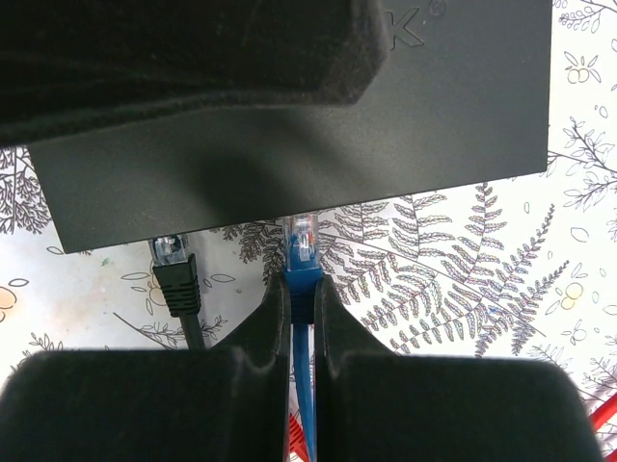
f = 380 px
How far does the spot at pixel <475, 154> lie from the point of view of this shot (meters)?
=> Relative to the camera, the spot at pixel <475, 154> sits at a depth of 0.122 meters.
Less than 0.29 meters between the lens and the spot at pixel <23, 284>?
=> yes
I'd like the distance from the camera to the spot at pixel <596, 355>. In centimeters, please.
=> The estimated depth of the spot at pixel <596, 355> from the camera is 18.2 centimeters.
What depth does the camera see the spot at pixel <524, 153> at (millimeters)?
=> The estimated depth of the spot at pixel <524, 153> from the camera is 124 millimeters.
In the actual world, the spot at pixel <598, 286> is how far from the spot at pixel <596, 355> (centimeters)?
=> A string stretched from the spot at pixel <598, 286> to the spot at pixel <596, 355> would measure 3.8 centimeters.
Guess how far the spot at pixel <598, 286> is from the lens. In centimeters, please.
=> The spot at pixel <598, 286> appears at a camera distance of 17.1 centimeters.
